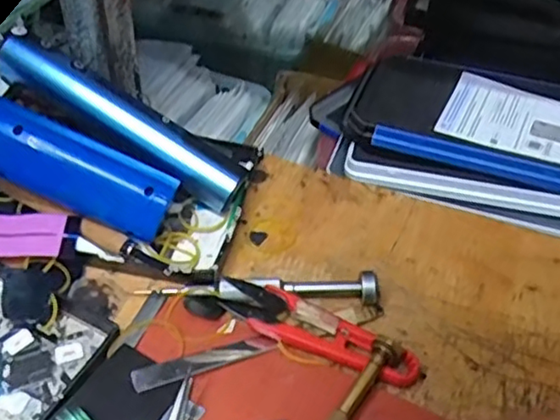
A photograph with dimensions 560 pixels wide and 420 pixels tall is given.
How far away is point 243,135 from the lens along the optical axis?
56.8cm

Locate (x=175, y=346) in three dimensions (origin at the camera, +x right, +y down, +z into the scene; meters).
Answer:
(-0.050, 0.065, 0.305)

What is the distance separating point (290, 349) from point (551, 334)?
0.436 ft

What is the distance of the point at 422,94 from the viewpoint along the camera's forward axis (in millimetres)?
433

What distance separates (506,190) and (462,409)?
155mm

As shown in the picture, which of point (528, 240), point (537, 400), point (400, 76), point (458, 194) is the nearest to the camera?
point (537, 400)

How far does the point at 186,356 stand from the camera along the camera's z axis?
0.301 meters

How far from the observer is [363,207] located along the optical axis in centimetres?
38.3

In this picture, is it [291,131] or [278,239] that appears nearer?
[278,239]

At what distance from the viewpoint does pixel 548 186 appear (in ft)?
1.271

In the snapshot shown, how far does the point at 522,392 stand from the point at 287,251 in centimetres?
13.7

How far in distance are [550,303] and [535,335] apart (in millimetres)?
23

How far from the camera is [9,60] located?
353mm

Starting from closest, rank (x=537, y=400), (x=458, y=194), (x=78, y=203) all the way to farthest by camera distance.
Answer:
1. (x=537, y=400)
2. (x=78, y=203)
3. (x=458, y=194)

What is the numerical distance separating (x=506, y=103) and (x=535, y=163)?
6.6 centimetres

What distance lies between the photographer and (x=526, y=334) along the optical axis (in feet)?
1.067

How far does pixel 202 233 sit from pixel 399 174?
0.133 m

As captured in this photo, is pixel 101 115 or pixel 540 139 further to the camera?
pixel 540 139

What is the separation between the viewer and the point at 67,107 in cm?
35.7

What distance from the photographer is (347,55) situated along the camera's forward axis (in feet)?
2.089

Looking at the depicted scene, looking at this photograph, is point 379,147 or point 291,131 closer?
point 379,147

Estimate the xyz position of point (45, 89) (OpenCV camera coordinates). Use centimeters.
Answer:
(-13.0, -6.7, 35.5)

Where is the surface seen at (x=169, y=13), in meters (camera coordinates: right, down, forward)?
(-0.117, -0.206, 0.674)
